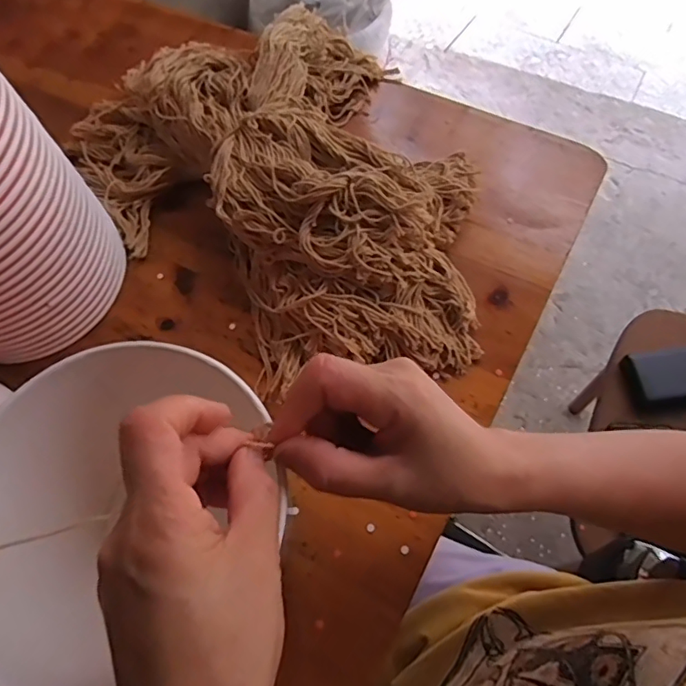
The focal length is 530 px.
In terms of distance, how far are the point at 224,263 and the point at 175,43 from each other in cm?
31.4

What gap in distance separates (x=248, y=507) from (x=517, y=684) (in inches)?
8.34

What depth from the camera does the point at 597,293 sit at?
1.185m

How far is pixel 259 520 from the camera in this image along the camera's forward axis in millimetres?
217

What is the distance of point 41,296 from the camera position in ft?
1.297

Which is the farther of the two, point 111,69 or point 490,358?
point 111,69

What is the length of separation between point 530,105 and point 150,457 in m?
1.499

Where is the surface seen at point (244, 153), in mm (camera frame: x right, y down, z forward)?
(-80, -156, 429)

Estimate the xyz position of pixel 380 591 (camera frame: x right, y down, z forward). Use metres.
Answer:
(0.025, 0.163, 0.356)

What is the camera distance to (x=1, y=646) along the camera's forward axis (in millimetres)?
249

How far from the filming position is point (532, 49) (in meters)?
1.623

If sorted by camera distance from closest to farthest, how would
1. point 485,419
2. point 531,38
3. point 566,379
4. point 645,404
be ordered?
point 485,419 < point 645,404 < point 566,379 < point 531,38

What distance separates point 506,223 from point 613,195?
3.246 ft

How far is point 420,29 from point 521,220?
1.545 metres

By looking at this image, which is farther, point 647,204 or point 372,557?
point 647,204

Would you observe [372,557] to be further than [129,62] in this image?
No

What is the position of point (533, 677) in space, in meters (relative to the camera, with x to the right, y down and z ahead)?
(0.108, 0.188, 0.305)

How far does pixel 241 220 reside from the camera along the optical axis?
0.413m

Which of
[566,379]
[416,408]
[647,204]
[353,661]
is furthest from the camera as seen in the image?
[647,204]

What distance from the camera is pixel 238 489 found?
0.735 feet

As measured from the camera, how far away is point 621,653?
0.262 m

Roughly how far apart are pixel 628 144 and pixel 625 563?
1240 mm

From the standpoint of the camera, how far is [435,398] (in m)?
0.251
